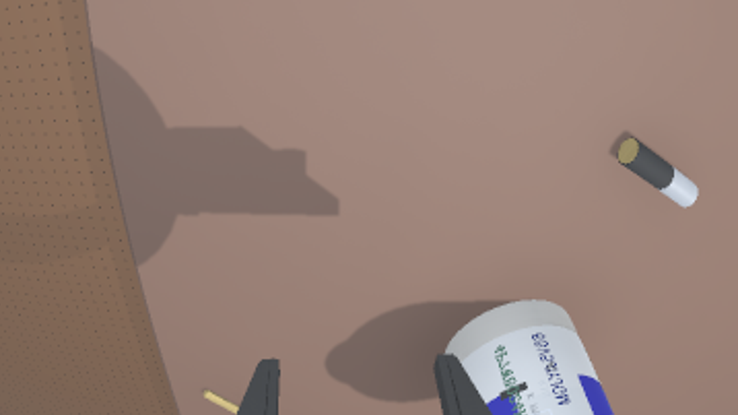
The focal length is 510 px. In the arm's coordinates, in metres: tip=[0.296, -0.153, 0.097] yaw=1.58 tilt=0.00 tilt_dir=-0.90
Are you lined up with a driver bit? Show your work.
Driver bit: at (231, 407)
Spot straight below the gripper: (345, 221)
Offset right in the picture ~ -0.051 m
Offset up in the picture ~ -0.114 m
Picture right, in the arm's axes = (cos(yaw), sin(yaw)) = (cos(1.58), sin(1.58)) = (-0.009, 1.000)
Picture up, in the arm's axes = (-sin(yaw), cos(yaw)) = (-1.000, -0.009)
Move = offset right * picture right + offset up * picture up = -0.051 * (-0.009, 1.000) + (-0.114) * (-1.000, -0.009) = (0.114, -0.050) m
Goal = tip + move = (0.296, -0.153) + (0.114, -0.050) = (0.410, -0.203) m
Distance to move = sqrt(0.114**2 + (-0.050)**2) = 0.124 m
Lined up (within 0.02 m)? 0.124 >= 0.02, so no
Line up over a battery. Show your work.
Battery: at (656, 172)
Spot straight below the gripper: (345, 221)
Offset right in the picture ~ 0.111 m
Offset up in the picture ~ 0.025 m
Picture right, in the arm's axes = (cos(yaw), sin(yaw)) = (cos(1.58), sin(1.58)) = (-0.009, 1.000)
Picture up, in the arm's axes = (-sin(yaw), cos(yaw)) = (-1.000, -0.009)
Move = offset right * picture right + offset up * picture up = 0.111 * (-0.009, 1.000) + 0.025 * (-1.000, -0.009) = (-0.026, 0.111) m
Goal = tip + move = (0.296, -0.153) + (-0.026, 0.111) = (0.270, -0.042) m
Distance to move = sqrt((-0.026)**2 + 0.111**2) = 0.114 m
Lined up already (within 0.02 m)? 0.114 >= 0.02, so no
